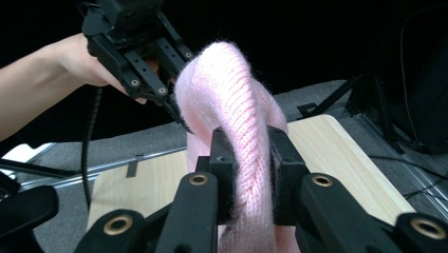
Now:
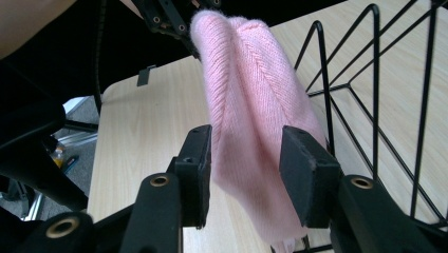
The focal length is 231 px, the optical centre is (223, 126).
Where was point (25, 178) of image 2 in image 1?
out of view
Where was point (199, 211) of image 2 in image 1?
on the gripper
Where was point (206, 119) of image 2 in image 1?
hidden
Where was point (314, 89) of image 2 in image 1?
hidden
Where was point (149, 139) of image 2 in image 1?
hidden
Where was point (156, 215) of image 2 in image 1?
on the gripper
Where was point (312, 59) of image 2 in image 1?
hidden
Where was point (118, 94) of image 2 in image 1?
[109, 183]
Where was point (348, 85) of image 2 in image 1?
hidden
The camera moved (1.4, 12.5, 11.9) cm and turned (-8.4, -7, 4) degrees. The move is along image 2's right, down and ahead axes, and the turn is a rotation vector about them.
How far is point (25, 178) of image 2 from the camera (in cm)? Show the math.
In image 1: out of view, so can't triangulate
Estimated depth ≈ 44.0 cm
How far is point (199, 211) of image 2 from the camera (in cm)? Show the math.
In image 1: it moves with the camera, so can't triangulate
Estimated depth ≈ 7.5 cm
